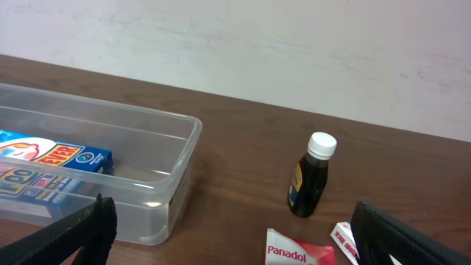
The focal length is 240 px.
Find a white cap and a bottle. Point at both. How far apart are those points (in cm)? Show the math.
White cap: pixel (322, 143), depth ≈ 27.0 cm
Bottle: pixel (310, 177), depth ≈ 28.7 cm
Difference in the image plane ≈ 4.3 cm
Depth difference = 28.7 - 27.0 = 1.7 cm
Total distance = √(difference in the image plane² + depth difference²) = √(4.3² + 1.7²) = 4.6 cm
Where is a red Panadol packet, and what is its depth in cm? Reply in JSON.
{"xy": [288, 251], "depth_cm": 23.6}
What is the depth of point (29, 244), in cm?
5.9
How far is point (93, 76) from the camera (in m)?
0.626
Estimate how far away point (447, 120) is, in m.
0.559
